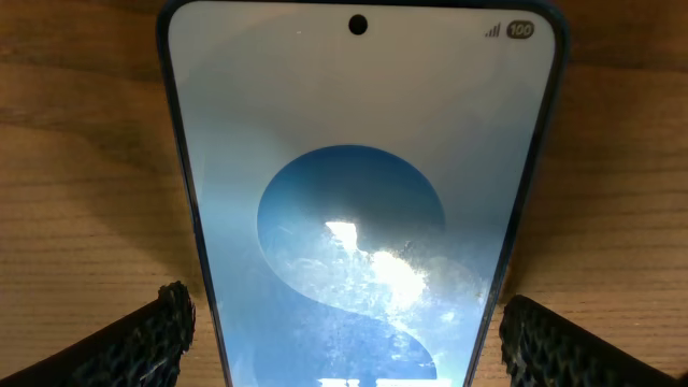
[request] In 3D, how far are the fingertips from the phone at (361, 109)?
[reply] 2.2 in
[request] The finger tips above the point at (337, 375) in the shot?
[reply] yes
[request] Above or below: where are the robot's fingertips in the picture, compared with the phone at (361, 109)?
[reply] below
